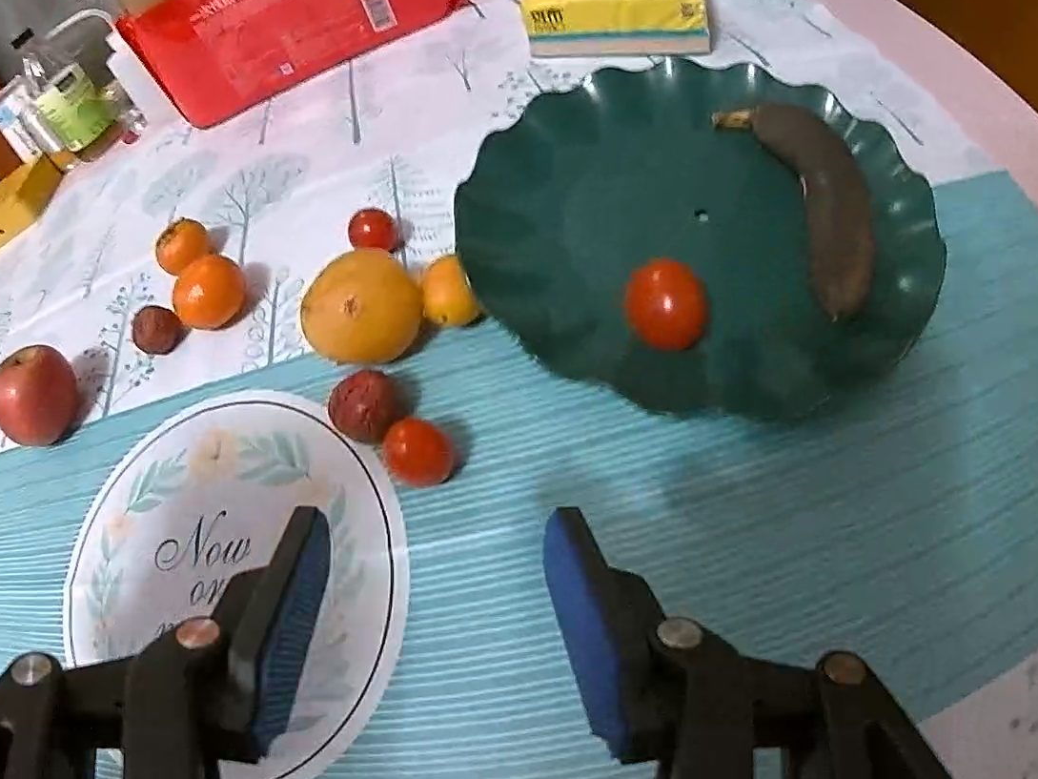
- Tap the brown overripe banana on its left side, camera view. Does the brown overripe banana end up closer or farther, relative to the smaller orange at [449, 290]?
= farther
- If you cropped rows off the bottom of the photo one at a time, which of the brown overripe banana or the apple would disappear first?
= the apple
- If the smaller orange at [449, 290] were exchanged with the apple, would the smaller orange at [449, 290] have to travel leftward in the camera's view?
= yes
